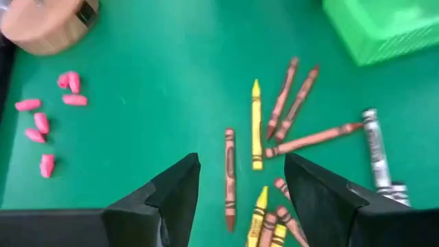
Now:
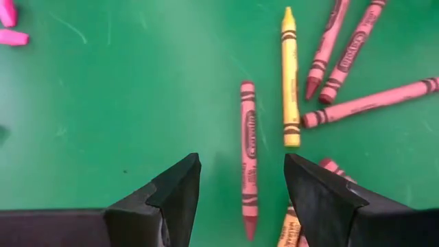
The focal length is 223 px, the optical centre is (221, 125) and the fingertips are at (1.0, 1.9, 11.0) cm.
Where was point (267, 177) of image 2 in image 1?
[241, 190]
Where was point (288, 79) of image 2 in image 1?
[255, 126]
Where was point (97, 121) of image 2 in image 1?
[128, 155]
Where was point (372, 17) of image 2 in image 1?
[306, 87]
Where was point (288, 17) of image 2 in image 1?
[255, 87]
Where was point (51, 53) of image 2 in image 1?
[102, 110]
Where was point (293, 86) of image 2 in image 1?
[258, 131]
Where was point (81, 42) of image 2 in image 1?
[122, 103]
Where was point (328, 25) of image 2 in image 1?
[279, 93]
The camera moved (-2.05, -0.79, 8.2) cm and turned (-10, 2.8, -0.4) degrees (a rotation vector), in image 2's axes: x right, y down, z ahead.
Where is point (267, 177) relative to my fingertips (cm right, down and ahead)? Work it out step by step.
Match in image 1: (241, 190)
Lens distortion: small
Without the rotation = (241, 190) rotated by (10, -2.8, 0.4) degrees = (229, 149)
Shift in x = 229 − 267 = -38 px
Pixels from centre = 229 − 221 = 8 px
Depth = (focal length × move right − pixels from centre × move ahead) ÷ shift = (223 × (-2.05) − 8 × 8.2) ÷ (-38) = (-457.15 − 65.6) ÷ (-38) = -522.75 ÷ (-38) = 13.8 cm
Right of the camera = (x − centre x) × depth ÷ focal length = (267 − 221) × 13.8 ÷ 223 = 2.8 cm
Down from the camera = (y − centre y) × depth ÷ focal length = (177 − 125) × 13.8 ÷ 223 = 3.2 cm
Offset = (right, down, depth) − fingertips = (2.8, 3.2, 13.8) − (1.0, 1.9, 11.0) = (1.8, 1.3, 2.8) cm
Between the fingers? no
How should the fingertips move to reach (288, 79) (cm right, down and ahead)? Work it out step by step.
Match in image 1: (255, 126)
Lens distortion: small
Without the rotation = (255, 126) rotated by (10, -2.8, 0.4) degrees = (244, 87)
Shift in x = 244 − 288 = -44 px
Pixels from centre = 244 − 221 = 23 px
Depth = (focal length × move right − pixels from centre × move ahead) ÷ shift = (223 × (-2.05) − 23 × 8.2) ÷ (-44) = (-457.15 − 188.6) ÷ (-44) = -645.75 ÷ (-44) = 14.7 cm
Right of the camera = (x − centre x) × depth ÷ focal length = (288 − 221) × 14.7 ÷ 223 = 4.4 cm
Down from the camera = (y − centre y) × depth ÷ focal length = (79 − 125) × 14.7 ÷ 223 = -3.0 cm
Offset = (right, down, depth) − fingertips = (4.4, -3.0, 14.7) − (1.0, 1.9, 11.0) = (3.4, -4.9, 3.7) cm
Between the fingers? no
